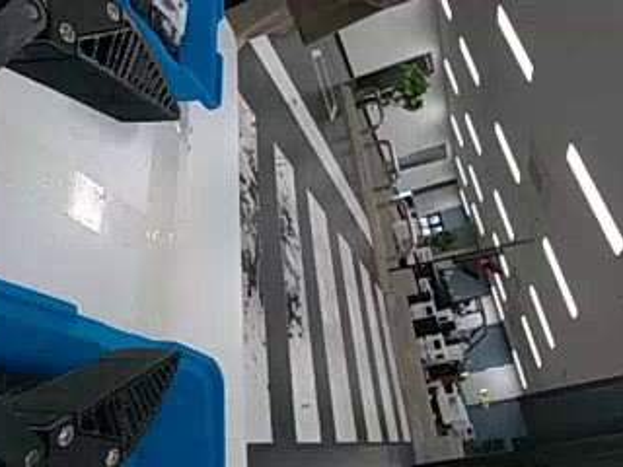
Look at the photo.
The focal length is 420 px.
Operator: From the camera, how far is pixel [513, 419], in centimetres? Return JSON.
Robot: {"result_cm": 1103.5}
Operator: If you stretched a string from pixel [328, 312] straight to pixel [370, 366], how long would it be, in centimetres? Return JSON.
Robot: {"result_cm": 138.9}
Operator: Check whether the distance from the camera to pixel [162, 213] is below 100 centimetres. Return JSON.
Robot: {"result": true}
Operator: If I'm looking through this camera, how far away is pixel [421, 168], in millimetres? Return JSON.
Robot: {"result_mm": 10073}
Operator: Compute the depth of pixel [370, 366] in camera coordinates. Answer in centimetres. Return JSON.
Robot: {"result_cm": 466.3}
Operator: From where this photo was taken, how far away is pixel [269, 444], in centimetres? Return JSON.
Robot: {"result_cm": 212.2}
